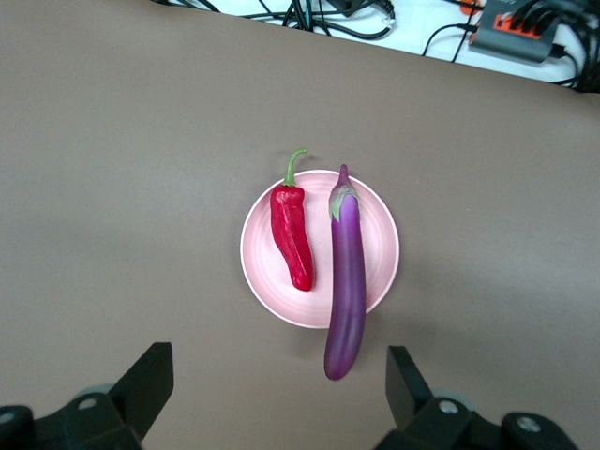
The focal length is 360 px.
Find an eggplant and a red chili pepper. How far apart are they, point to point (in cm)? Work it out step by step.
Eggplant: at (349, 308), depth ≈ 41.2 cm
Red chili pepper: at (288, 229), depth ≈ 44.2 cm
Offset in the image plane ≈ 11.4 cm
Depth offset = 44.2 − 41.2 = 3.0 cm
Total distance = √(offset in the image plane² + depth offset²) = √(11.4² + 3.0²) = 11.8 cm
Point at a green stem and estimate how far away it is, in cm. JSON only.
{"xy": [288, 182], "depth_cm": 44.4}
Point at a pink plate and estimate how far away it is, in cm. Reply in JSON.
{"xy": [307, 309], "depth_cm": 47.1}
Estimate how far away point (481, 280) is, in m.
0.46
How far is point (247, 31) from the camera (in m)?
0.49
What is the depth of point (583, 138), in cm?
45.7
